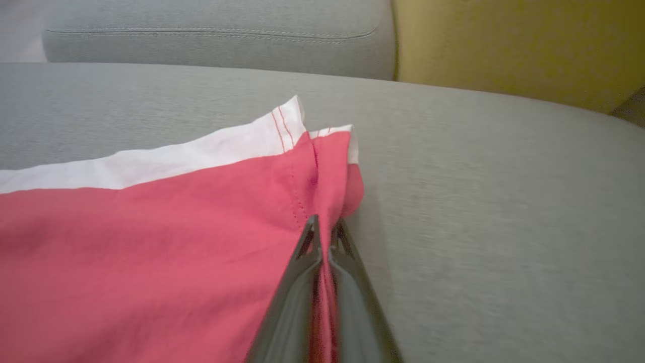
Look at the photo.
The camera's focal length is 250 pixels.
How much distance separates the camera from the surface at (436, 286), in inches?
5.5
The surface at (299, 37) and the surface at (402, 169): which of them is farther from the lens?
surface at (299, 37)
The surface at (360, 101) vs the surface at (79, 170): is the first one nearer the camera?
No
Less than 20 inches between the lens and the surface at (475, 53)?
Yes
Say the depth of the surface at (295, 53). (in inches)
13.9
